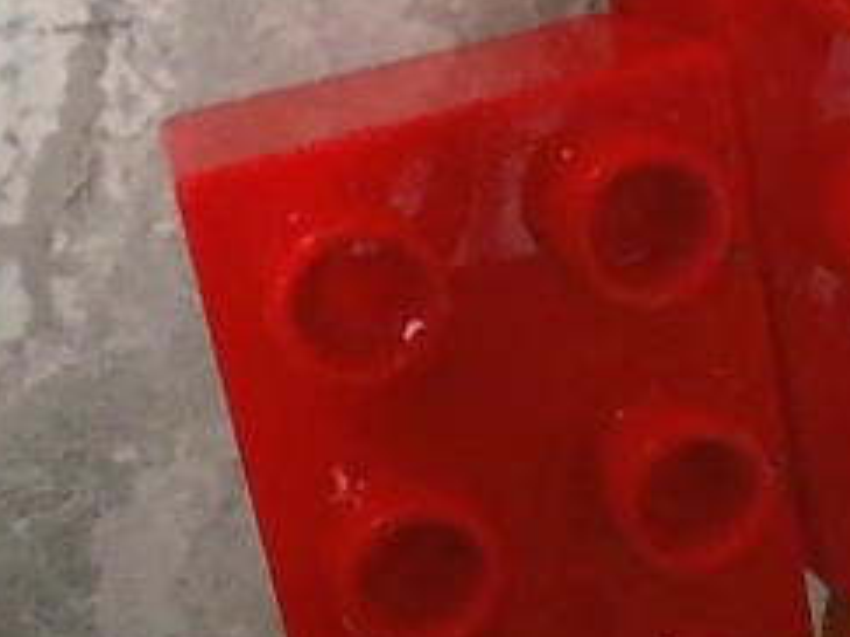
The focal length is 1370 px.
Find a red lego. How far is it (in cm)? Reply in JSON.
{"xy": [477, 257], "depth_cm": 7.5}
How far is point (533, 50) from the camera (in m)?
0.084
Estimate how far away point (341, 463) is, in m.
0.076
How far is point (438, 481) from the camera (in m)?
0.077
